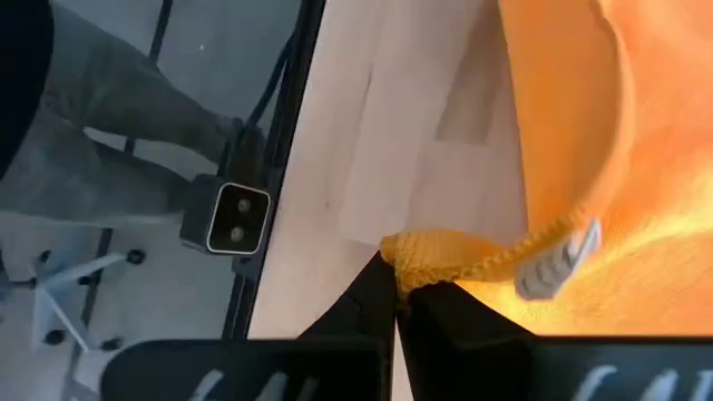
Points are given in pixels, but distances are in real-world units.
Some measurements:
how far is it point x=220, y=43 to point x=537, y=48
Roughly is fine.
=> 130cm
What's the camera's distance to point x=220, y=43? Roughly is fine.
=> 126cm
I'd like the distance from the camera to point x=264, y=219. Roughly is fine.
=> 24cm
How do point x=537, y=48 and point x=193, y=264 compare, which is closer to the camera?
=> point x=537, y=48
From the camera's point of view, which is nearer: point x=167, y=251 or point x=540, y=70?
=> point x=540, y=70
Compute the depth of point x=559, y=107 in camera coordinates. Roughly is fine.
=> 18cm
